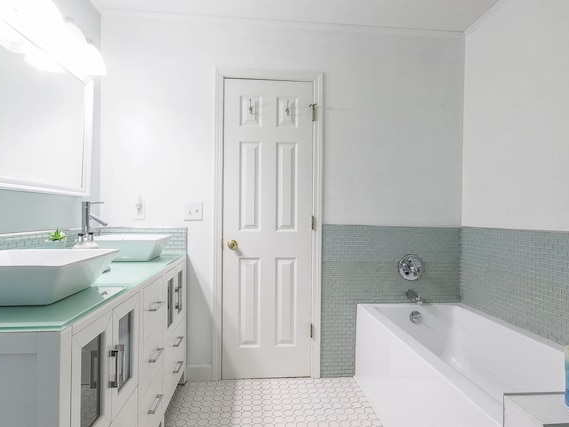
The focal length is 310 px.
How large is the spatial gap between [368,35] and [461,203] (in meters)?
1.36

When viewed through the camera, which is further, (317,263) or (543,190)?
(317,263)

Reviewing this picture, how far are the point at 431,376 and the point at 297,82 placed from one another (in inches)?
73.0

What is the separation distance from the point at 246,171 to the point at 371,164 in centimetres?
87

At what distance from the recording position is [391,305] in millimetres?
2154

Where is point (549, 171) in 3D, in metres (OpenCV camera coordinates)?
(1.34, -0.21, 1.61)

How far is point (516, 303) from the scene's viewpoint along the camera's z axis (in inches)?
71.4

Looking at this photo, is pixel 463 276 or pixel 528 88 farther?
pixel 463 276

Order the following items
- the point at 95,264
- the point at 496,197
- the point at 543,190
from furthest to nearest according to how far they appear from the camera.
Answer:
1. the point at 496,197
2. the point at 543,190
3. the point at 95,264

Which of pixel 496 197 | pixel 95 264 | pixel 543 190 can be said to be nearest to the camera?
pixel 95 264

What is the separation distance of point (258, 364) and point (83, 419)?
1445 mm

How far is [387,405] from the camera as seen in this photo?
1.67 metres

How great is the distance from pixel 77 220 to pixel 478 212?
98.5 inches

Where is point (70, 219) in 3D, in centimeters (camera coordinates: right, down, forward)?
(-117, 3, 169)

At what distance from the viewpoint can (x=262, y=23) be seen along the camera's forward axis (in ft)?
6.88

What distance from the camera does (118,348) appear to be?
1.00m

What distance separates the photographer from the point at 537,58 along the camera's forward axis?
1.68 m

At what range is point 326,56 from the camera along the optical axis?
2.16 metres

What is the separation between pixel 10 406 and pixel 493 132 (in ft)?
8.22

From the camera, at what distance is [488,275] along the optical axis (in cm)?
202

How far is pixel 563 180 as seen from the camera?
1.53 meters

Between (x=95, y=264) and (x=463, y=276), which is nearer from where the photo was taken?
(x=95, y=264)

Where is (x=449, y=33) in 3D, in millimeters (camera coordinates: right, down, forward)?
(1172, -1281, 2246)
